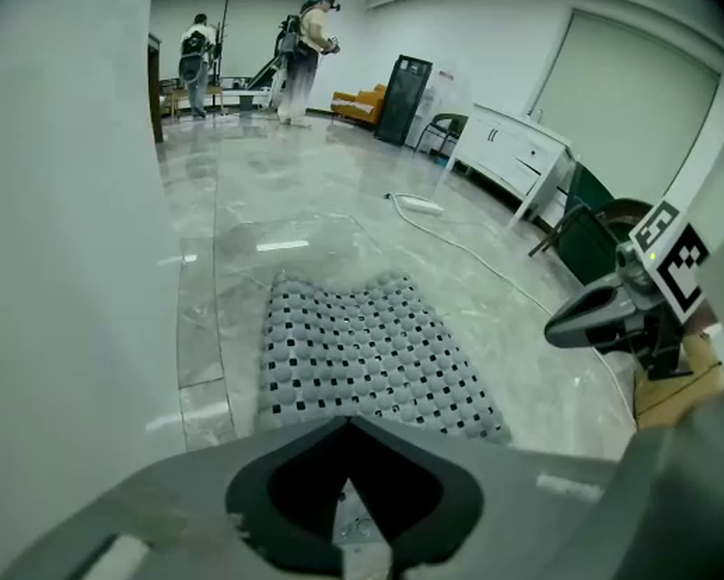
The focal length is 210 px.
[request] Which lies at a shorter distance from the camera: pixel (390, 210) or pixel (408, 154)?
[reply] pixel (390, 210)
[request] how much behind pixel (304, 384) is the mat at (363, 353)
I need it in centimeters.
[reply] 8.9
[request] Pixel (427, 192) — depth (centimeters)?
[reply] 110.7
[request] Quick sanity check: pixel (376, 338) more than 46 centimetres out from the camera? Yes or no?
[reply] no
[request] Distance between the mat at (363, 353) and pixel (408, 154) please
I need it in centimeters.
[reply] 229.0
[request] Figure out whether pixel (248, 121) or pixel (244, 300) is nearer the camera.
[reply] pixel (244, 300)
